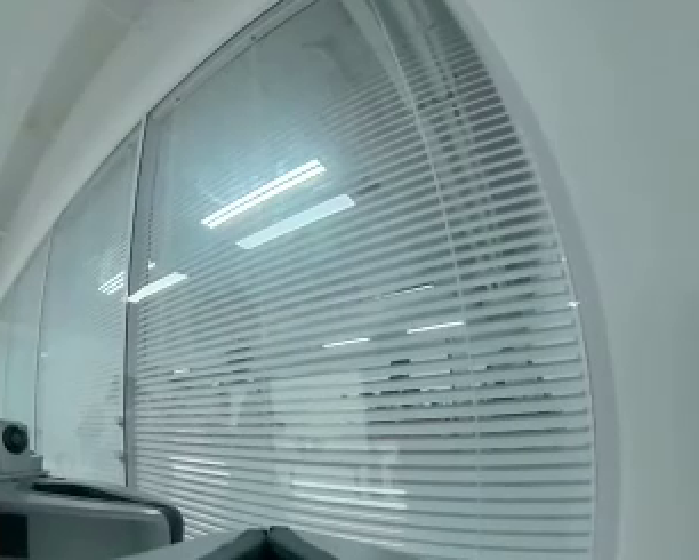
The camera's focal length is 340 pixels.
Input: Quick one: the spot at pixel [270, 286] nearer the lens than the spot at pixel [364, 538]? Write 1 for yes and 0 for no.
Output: 0
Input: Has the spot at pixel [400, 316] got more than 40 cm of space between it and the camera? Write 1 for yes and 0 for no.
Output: 1
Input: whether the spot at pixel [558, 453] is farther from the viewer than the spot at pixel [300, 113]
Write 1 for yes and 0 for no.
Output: 0
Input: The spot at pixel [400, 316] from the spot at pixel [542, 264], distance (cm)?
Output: 23.0 cm
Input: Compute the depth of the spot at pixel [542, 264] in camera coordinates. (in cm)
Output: 50.9 cm
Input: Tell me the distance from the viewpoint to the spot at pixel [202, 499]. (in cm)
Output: 63.6 cm
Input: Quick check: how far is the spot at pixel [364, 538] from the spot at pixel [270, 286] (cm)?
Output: 51.5 cm
